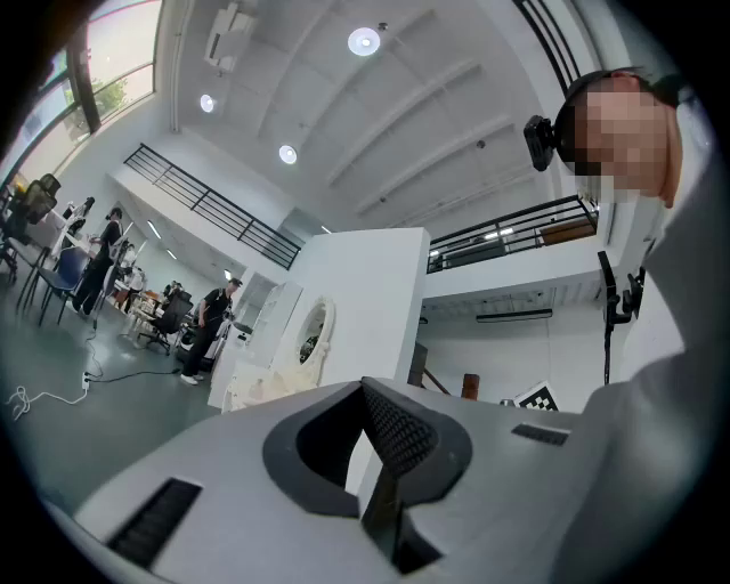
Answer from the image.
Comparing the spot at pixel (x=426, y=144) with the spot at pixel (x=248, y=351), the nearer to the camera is the spot at pixel (x=248, y=351).
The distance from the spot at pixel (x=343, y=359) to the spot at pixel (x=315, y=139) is 5.62m.
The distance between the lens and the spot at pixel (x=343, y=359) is 1.03m.
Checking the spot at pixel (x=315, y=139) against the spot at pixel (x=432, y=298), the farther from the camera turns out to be the spot at pixel (x=315, y=139).
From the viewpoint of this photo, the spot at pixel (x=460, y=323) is 3.18m away.
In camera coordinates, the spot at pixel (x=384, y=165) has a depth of 4.27m.
